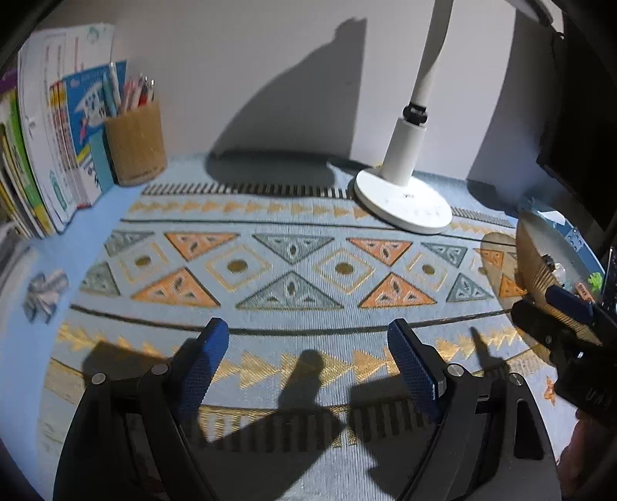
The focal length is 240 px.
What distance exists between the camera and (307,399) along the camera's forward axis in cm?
13.6

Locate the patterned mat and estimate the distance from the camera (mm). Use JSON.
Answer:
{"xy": [270, 270], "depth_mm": 210}

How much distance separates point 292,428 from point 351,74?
0.421 metres

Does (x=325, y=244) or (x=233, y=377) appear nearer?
(x=233, y=377)

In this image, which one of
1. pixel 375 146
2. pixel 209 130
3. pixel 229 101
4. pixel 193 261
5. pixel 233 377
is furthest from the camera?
pixel 375 146

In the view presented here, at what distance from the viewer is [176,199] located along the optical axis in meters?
0.271

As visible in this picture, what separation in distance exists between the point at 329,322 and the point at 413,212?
0.641 feet

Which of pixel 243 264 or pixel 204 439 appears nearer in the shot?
pixel 204 439

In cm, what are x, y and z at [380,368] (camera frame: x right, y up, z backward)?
(5.6, -8.2, -15.6)

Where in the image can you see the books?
(50,154)

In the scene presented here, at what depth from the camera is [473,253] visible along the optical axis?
0.274 metres

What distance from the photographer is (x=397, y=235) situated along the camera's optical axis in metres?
0.272

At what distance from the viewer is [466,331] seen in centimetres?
18.3

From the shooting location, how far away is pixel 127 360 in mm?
127

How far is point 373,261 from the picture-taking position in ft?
0.772

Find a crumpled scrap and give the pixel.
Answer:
(45, 294)

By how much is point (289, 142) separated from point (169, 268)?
278 millimetres

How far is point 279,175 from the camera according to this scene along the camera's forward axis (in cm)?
33.7

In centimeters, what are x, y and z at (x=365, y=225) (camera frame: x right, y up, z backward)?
(7.2, 3.8, -27.6)

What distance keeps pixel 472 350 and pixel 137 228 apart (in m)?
0.375
